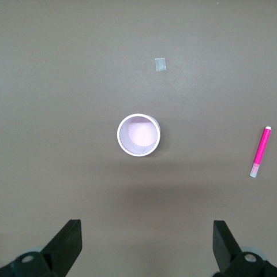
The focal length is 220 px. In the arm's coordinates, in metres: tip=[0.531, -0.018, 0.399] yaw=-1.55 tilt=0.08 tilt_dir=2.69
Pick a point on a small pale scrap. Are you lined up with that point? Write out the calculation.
Small pale scrap: at (160, 64)
Going straight down, the gripper lands at: (164, 140)
Gap right in the picture: about -0.005 m
Gap up in the picture: about 0.182 m
Picture right, in the arm's axes = (cos(yaw), sin(yaw)) = (cos(-1.55), sin(-1.55)) = (0.021, -1.000)
Picture up, in the arm's axes = (-sin(yaw), cos(yaw)) = (1.000, 0.021)
Move = gap right * picture right + gap up * picture up = -0.005 * (0.021, -1.000) + 0.182 * (1.000, 0.021) = (0.182, 0.009) m
Target = tip + move = (0.531, -0.018) + (0.182, 0.009) = (0.713, -0.009) m
Distance to move = sqrt(0.182^2 + 0.009^2) = 0.182 m
Lined up (within 0.02 m)? 0.182 >= 0.02, so no
